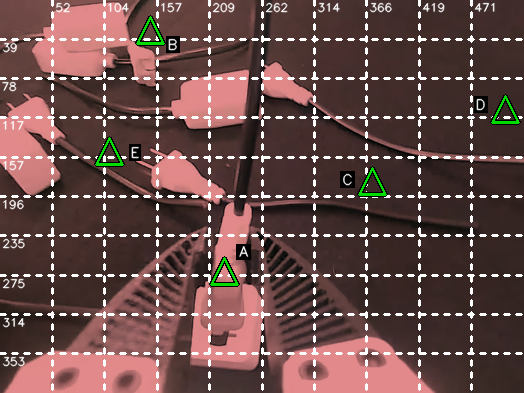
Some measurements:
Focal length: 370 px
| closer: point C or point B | point C |
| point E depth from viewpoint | 22 cm |
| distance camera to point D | 21 cm |
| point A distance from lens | 12 cm |
